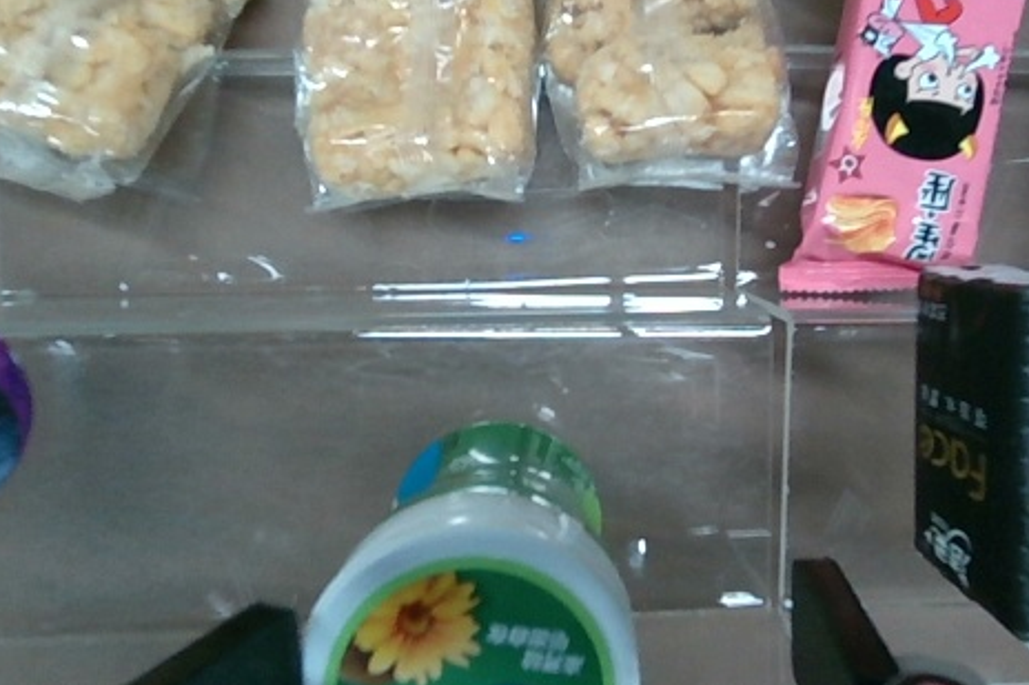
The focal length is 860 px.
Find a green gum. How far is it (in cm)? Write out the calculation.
Position in the image: (471, 657)
Edges: (309, 615), (630, 615)
Apparent span = 630 - 309 = 321 px
Actual span ≈ 5.2 cm
Distance = focal length × actual span / apparent span = 860 × 5.2 / 321 = 13.9 cm
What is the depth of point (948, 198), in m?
0.24
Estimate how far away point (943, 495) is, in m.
0.20
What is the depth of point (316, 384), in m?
0.29
